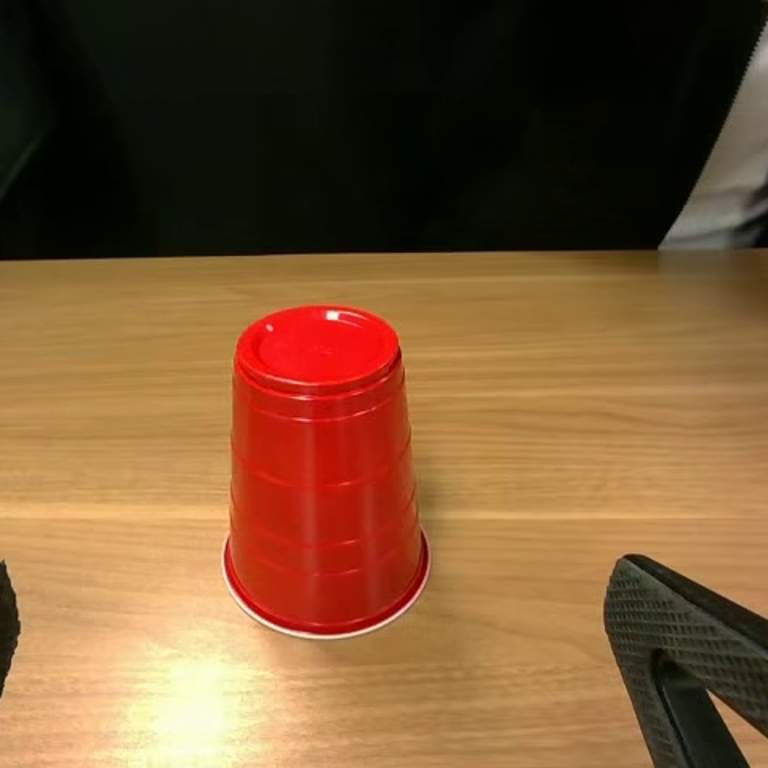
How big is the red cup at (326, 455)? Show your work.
True size ≈ 13.5 cm
Endpoints: (326, 308), (326, 637)
Size in the image = 637 − 308 = 329 px
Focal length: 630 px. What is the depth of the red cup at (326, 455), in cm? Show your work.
Depth = focal length × true size ÷ size in the image = 630 × 13.5 ÷ 329 = 25.9 cm
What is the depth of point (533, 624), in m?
0.257
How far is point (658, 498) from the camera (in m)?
0.315
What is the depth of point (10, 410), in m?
0.406
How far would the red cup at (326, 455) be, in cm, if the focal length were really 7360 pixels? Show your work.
Depth = focal length × true size ÷ size in the image = 7360 × 13.5 ÷ 329 = 302.0 cm
